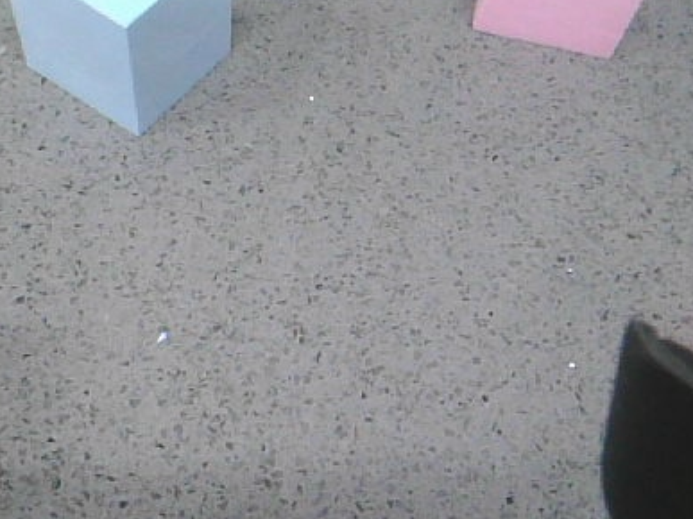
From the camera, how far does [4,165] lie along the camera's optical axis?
325 mm

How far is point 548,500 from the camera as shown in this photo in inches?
11.41

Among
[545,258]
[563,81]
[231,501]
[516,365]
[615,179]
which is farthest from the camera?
[563,81]

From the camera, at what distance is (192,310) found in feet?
1.001

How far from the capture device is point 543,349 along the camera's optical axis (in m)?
0.316

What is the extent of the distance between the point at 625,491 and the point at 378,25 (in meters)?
0.316

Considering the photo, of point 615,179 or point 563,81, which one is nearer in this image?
point 615,179

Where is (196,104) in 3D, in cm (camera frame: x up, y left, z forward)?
(6.3, 6.1, 35.2)

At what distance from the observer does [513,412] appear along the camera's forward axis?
0.303 metres

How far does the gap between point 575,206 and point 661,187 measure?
0.128 feet

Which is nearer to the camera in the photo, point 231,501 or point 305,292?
point 231,501

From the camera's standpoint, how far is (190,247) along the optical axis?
1.042 feet

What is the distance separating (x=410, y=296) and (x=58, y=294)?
12.4 centimetres

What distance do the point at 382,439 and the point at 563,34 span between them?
20.1 cm

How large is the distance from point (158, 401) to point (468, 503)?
104 millimetres

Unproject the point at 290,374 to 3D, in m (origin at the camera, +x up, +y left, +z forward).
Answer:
(-0.039, 0.019, 0.299)

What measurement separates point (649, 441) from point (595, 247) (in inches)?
10.10

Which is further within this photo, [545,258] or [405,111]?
[405,111]

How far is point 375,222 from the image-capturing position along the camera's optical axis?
334 mm

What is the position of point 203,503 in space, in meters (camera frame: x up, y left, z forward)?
(-0.075, 0.044, 0.274)

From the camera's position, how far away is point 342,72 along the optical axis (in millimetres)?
371

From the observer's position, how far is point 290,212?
1.087 feet

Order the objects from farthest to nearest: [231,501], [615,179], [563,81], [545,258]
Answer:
[563,81] > [615,179] > [545,258] > [231,501]
